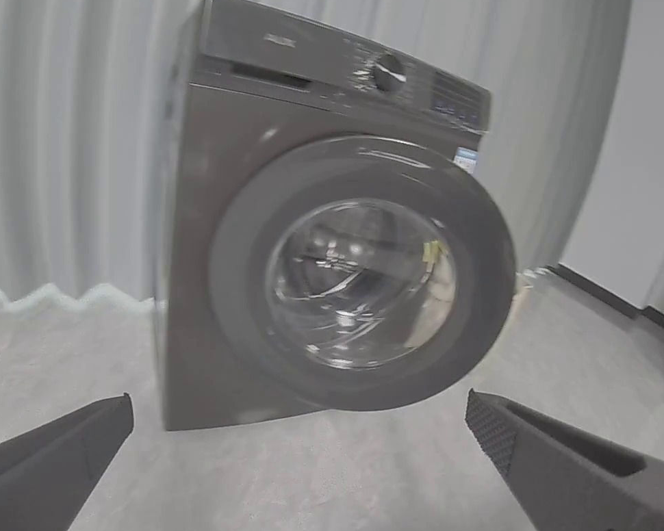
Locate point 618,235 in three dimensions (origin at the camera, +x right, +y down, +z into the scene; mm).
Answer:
(1991, -148, 2118)

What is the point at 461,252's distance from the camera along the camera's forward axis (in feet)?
1.799

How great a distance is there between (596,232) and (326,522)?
2.599m

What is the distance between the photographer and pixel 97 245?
0.941 m

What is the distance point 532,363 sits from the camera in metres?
1.370

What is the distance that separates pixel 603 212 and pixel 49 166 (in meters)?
3.054

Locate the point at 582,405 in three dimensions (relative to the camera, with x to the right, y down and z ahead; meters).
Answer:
(0.940, 0.541, 1.169)

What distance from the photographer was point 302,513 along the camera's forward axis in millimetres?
651

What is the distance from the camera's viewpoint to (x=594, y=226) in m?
2.264

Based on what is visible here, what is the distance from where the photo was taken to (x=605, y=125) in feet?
6.672

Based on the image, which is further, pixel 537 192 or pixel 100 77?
pixel 537 192

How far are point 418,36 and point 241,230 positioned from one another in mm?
1056

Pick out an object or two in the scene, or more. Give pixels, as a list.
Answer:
- machine [320, 258]

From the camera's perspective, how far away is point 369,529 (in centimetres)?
65.1

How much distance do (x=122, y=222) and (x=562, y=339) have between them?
1.953 metres

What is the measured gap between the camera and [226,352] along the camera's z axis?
2.157 feet

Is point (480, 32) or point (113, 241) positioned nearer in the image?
point (113, 241)

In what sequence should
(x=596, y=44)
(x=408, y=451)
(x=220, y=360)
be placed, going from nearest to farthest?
(x=220, y=360) → (x=408, y=451) → (x=596, y=44)
